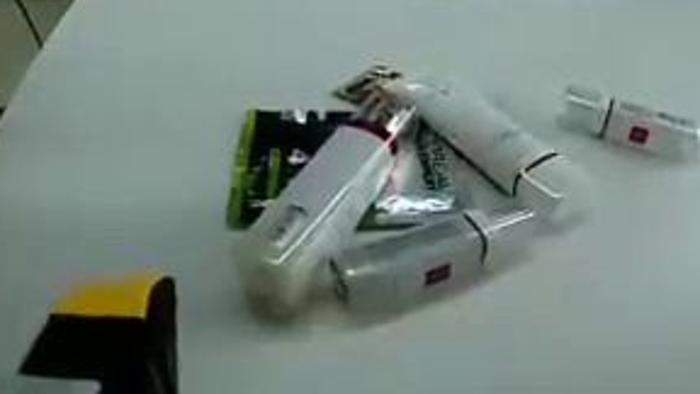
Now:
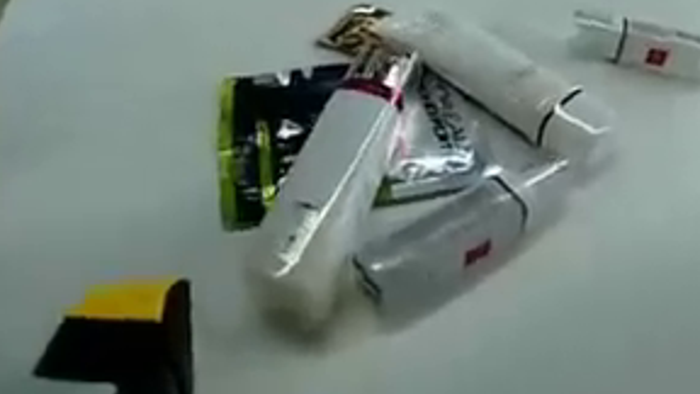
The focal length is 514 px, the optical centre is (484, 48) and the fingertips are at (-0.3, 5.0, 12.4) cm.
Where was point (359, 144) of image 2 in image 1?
[353, 172]
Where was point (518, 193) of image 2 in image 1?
[485, 232]
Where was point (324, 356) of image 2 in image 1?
[292, 338]
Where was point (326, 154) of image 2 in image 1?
[323, 177]
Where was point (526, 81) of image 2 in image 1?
[507, 143]
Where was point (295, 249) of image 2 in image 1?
[286, 242]
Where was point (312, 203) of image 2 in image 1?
[303, 209]
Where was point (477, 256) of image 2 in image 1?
[439, 277]
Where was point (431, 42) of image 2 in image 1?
[432, 102]
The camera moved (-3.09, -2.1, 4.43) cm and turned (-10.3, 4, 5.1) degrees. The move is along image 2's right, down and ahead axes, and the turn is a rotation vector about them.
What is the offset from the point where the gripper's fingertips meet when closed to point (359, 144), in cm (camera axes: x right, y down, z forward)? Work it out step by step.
In image 1: (353, 172)
Lens distortion: small
With the camera's turn undone = (353, 172) rotated by (10.3, -4, -5.1) degrees = (326, 91)
Parallax in y = 91 - 144 = -53 px
Pixels from centre = 91 - 48 = 43 px
Depth = (focal length × move down - pixels from centre × move ahead) / parallax = (514 × (-2.1) - 43 × 4.43) / (-53) = (-1079.4 - 190.49) / (-53) = -1269.89 / (-53) = 24.0 cm
Right of the camera ≈ -6.0 cm
Down from the camera ≈ 4.6 cm
Offset = (right, down, depth) - fingertips = (-6.0, 4.6, 24.0) - (-0.3, 5.0, 12.4) = (-5.7, -0.4, 11.6) cm
Between the fingers? no
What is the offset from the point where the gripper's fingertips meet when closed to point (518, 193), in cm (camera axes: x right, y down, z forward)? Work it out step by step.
In image 1: (485, 232)
Lens distortion: small
With the camera's turn undone = (485, 232) rotated by (10.3, -4, -5.1) degrees = (461, 134)
Parallax in y = 134 - 193 = -59 px
Pixels from centre = 134 - 48 = 86 px
Depth = (focal length × move down - pixels from centre × move ahead) / parallax = (514 × (-2.1) - 86 × 4.43) / (-59) = (-1079.4 - 380.98) / (-59) = -1460.38 / (-59) = 24.8 cm
Right of the camera = (x - centre x) × depth / focal length = (518 - 484) × 24.8 / 514 = 1.6 cm
Down from the camera = (y - centre y) × depth / focal length = (193 - 48) × 24.8 / 514 = 7.0 cm
Offset = (right, down, depth) - fingertips = (1.6, 7.0, 24.8) - (-0.3, 5.0, 12.4) = (1.9, 2.0, 12.4) cm
Between the fingers? no
